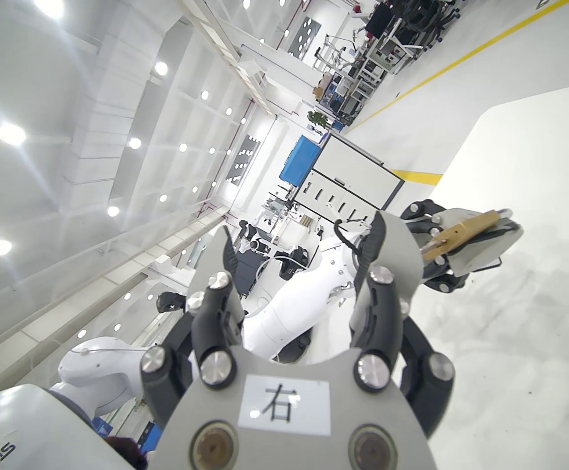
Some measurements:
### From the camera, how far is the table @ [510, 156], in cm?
34.5

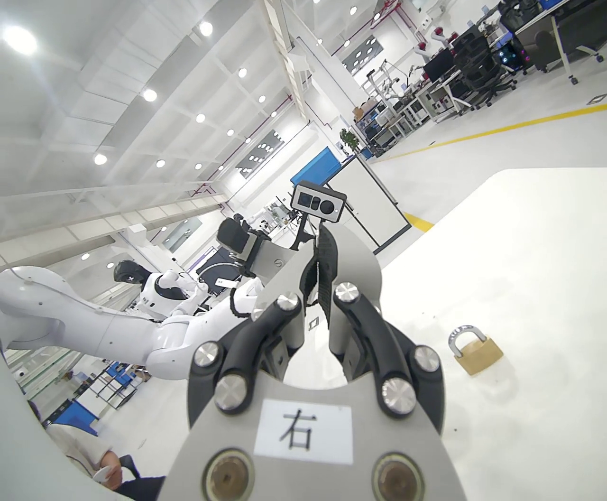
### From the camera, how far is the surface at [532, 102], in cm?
233.4

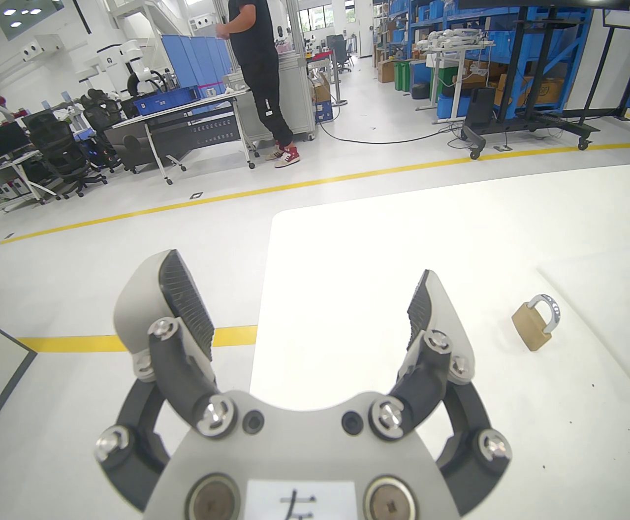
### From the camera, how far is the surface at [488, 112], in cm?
192.1

